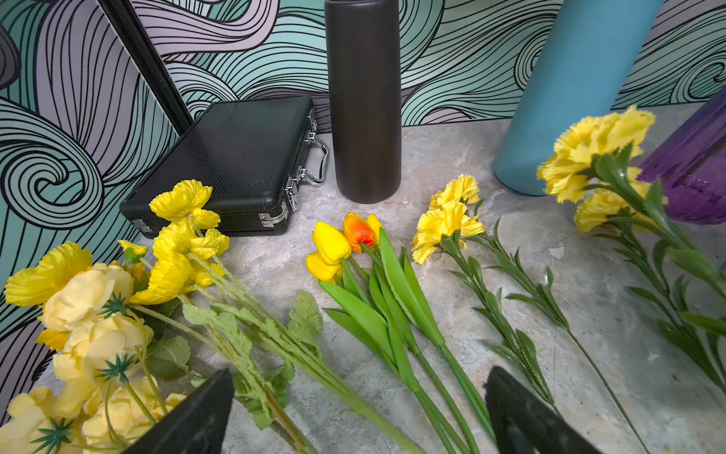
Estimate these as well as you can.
### Along the approach axis only, how far from the fingertips to the yellow bloom located at (177, 204)?
Approx. 201 mm.

### Could you tell me how far to the left or right the yellow tulip located at (331, 241) is from the fingers?
27 mm to the left.

### What is the current distance between the fingertips and the green stem located at (417, 352)?
Approx. 159 mm.

### Sideways adjustment for the yellow carnation located at (447, 220)?
97 mm to the right.

